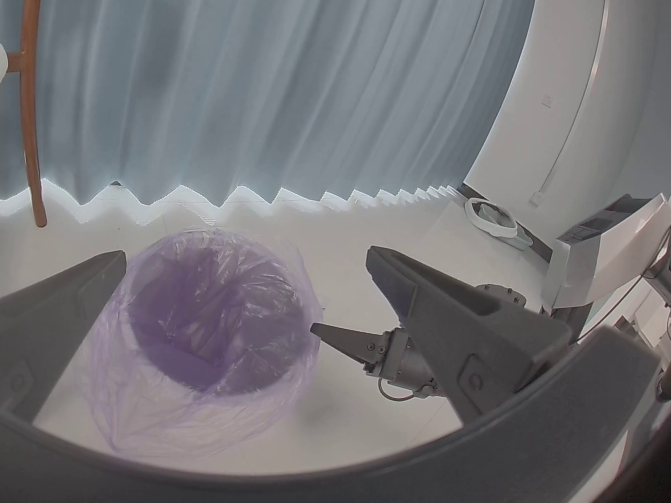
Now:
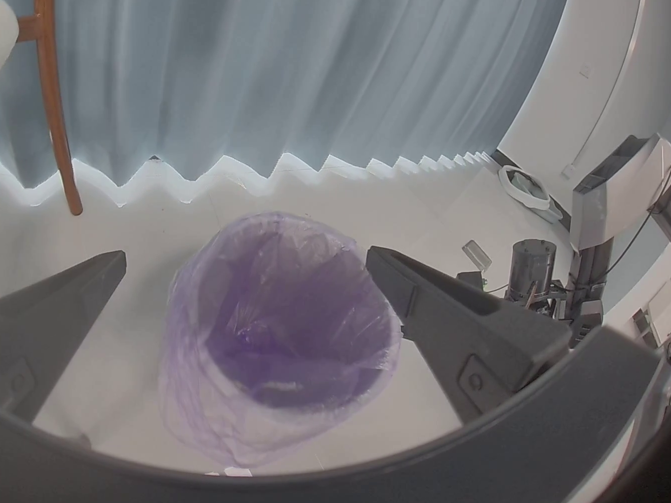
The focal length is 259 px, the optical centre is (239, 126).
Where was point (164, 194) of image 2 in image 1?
[122, 215]
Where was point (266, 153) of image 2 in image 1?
[218, 185]
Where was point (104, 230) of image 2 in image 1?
[66, 242]
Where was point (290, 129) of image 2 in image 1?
[238, 162]
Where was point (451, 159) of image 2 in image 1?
[412, 193]
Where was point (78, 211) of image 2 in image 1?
[43, 224]
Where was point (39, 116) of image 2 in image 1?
[16, 136]
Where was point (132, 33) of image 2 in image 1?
[98, 73]
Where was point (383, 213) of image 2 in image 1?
[334, 243]
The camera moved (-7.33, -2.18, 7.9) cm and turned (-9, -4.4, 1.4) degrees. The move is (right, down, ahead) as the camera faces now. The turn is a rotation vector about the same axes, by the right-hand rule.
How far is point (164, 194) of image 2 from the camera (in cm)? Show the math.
Match in image 1: (122, 215)
Lens distortion: too large to triangulate
Depth by eye: about 60.1 cm
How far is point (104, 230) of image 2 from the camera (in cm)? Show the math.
Match in image 1: (66, 242)
Lens distortion: too large to triangulate
Depth by eye: about 47.0 cm
